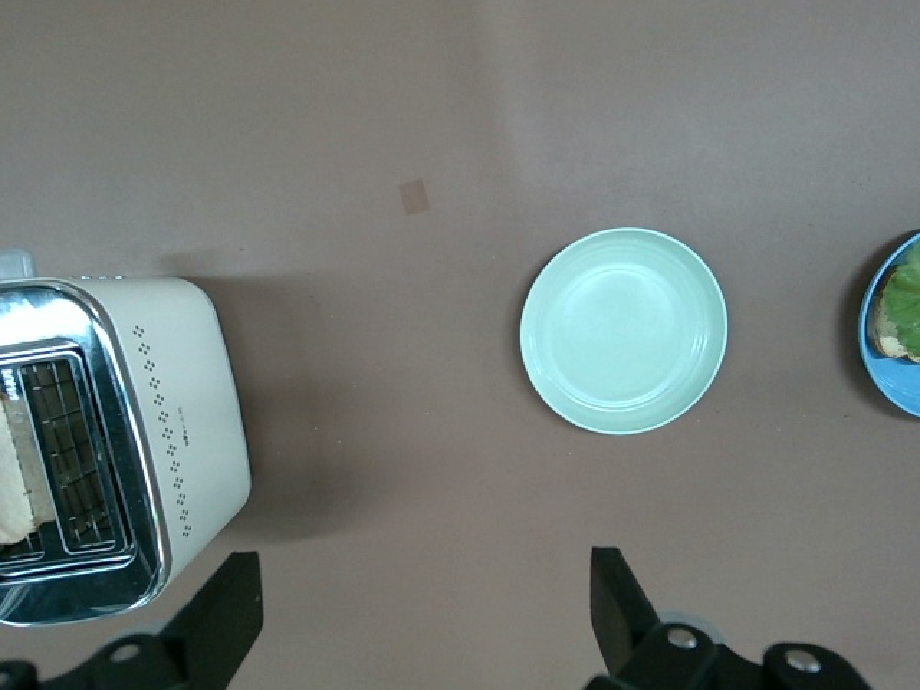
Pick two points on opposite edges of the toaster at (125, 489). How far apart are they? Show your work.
True size ~ 24.8 cm
Opposite edges: (125, 279), (125, 611)
Size in pixels = 611 - 279 = 332 px
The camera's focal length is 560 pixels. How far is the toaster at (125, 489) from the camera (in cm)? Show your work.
Distance = focal length * true size / size in pixels = 560 * 24.8 / 332 = 41.8 cm
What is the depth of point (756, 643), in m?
0.60
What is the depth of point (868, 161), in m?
0.53
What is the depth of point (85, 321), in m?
0.37
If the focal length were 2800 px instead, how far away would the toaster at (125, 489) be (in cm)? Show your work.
Distance = focal length * true size / size in pixels = 2800 * 24.8 / 332 = 209.2 cm
